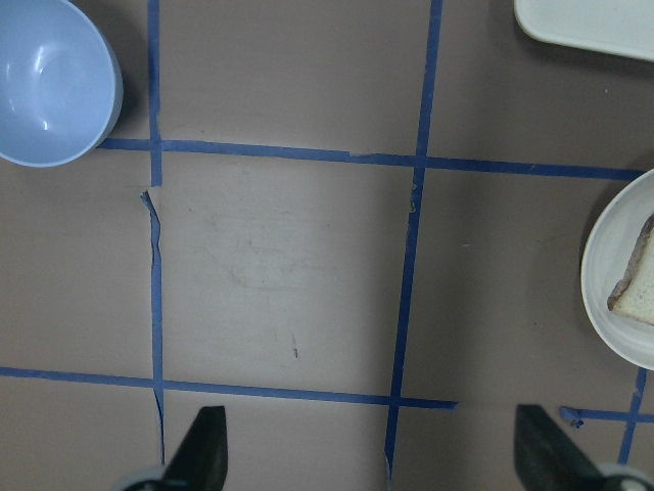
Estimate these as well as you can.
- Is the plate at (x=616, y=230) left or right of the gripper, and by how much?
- right by 24.6 centimetres
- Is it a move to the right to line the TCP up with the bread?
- yes
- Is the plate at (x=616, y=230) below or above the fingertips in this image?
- above
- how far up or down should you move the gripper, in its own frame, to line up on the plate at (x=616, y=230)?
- up by 4.2 centimetres
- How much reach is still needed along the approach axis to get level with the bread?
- ~26.7 centimetres
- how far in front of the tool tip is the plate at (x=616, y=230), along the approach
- ~27.8 centimetres
